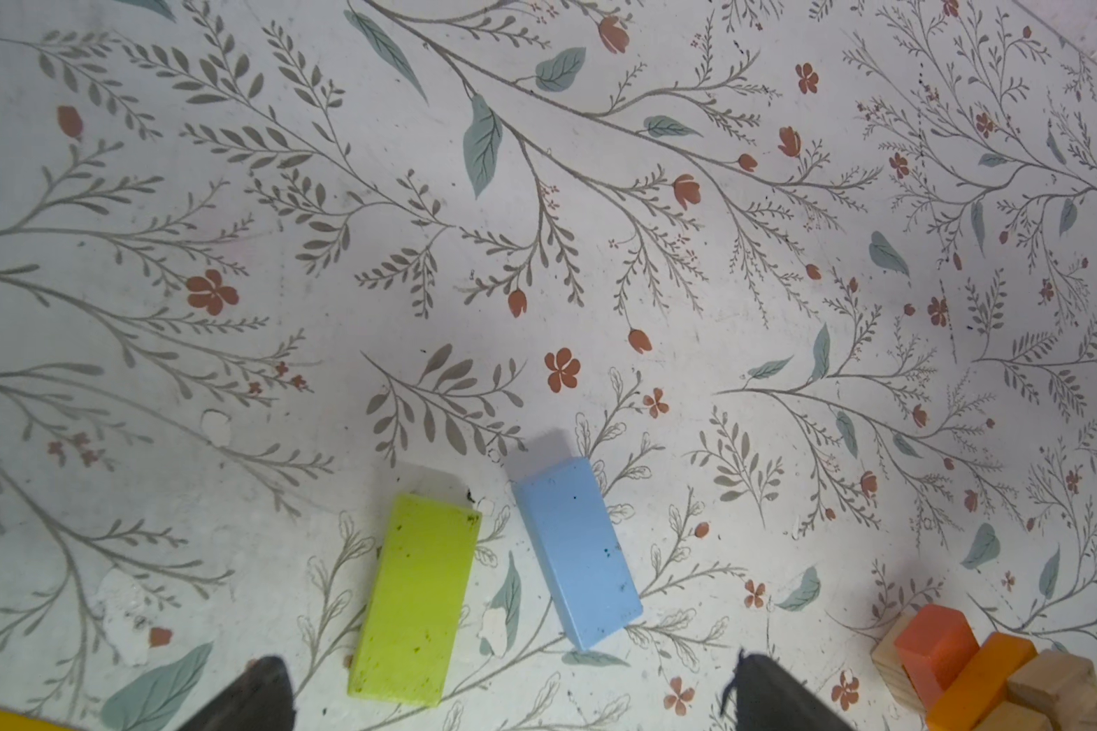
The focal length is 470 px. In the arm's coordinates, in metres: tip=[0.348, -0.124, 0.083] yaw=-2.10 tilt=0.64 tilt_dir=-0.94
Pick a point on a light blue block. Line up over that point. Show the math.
Light blue block: at (561, 502)
Spot straight below the gripper: (457, 600)
Error right in the picture ≈ 0.038 m
Error up in the picture ≈ 0.030 m
Picture right, in the arm's axes = (cos(yaw), sin(yaw)) = (cos(-2.10), sin(-2.10)) = (-0.505, -0.863)
Picture up, in the arm's axes = (-sin(yaw), cos(yaw)) = (0.863, -0.505)
Move = error right × picture right + error up × picture up = 0.038 × (-0.505, -0.863) + 0.030 × (0.863, -0.505) = (0.007, -0.048) m
New position = tip + move = (0.348, -0.124) + (0.007, -0.048) = (0.355, -0.172) m
Length of the move = √(0.007² + (-0.048)²) = 0.049 m
Lined up to begin with (within 0.02 m)? 0.049 ≥ 0.02, so no
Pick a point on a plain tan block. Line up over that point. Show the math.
Plain tan block: at (1055, 685)
Spot straight below the gripper: (457, 600)
Error right in the picture ≈ 0.225 m
Error up in the picture ≈ -0.039 m
Picture right, in the arm's axes = (cos(yaw), sin(yaw)) = (cos(-2.10), sin(-2.10)) = (-0.505, -0.863)
Picture up, in the arm's axes = (-sin(yaw), cos(yaw)) = (0.863, -0.505)
Move = error right × picture right + error up × picture up = 0.225 × (-0.505, -0.863) + (-0.039) × (0.863, -0.505) = (-0.147, -0.174) m
New position = tip + move = (0.348, -0.124) + (-0.147, -0.174) = (0.201, -0.298) m
Length of the move = √((-0.147)² + (-0.174)²) = 0.228 m
Lined up to begin with (within 0.02 m)? 0.228 ≥ 0.02, so no
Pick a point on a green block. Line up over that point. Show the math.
Green block: at (402, 659)
Spot straight below the gripper: (457, 600)
Error right in the picture ≈ -0.017 m
Error up in the picture ≈ -0.016 m
Picture right, in the arm's axes = (cos(yaw), sin(yaw)) = (cos(-2.10), sin(-2.10)) = (-0.505, -0.863)
Picture up, in the arm's axes = (-sin(yaw), cos(yaw)) = (0.863, -0.505)
Move = error right × picture right + error up × picture up = -0.017 × (-0.505, -0.863) + (-0.016) × (0.863, -0.505) = (-0.005, 0.023) m
New position = tip + move = (0.348, -0.124) + (-0.005, 0.023) = (0.343, -0.101) m
Length of the move = √((-0.005)² + 0.023²) = 0.024 m
Lined up to begin with (within 0.02 m)? 0.024 ≥ 0.02, so no
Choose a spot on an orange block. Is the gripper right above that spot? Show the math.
Orange block: at (975, 694)
Spot straight below the gripper: (457, 600)
Error right in the picture ≈ 0.211 m
Error up in the picture ≈ -0.046 m
Picture right, in the arm's axes = (cos(yaw), sin(yaw)) = (cos(-2.10), sin(-2.10)) = (-0.505, -0.863)
Picture up, in the arm's axes = (-sin(yaw), cos(yaw)) = (0.863, -0.505)
Move = error right × picture right + error up × picture up = 0.211 × (-0.505, -0.863) + (-0.046) × (0.863, -0.505) = (-0.146, -0.159) m
New position = tip + move = (0.348, -0.124) + (-0.146, -0.159) = (0.202, -0.283) m
Length of the move = √((-0.146)² + (-0.159)²) = 0.216 m
Lined up (within 0.02 m)? 0.216 ≥ 0.02, so no
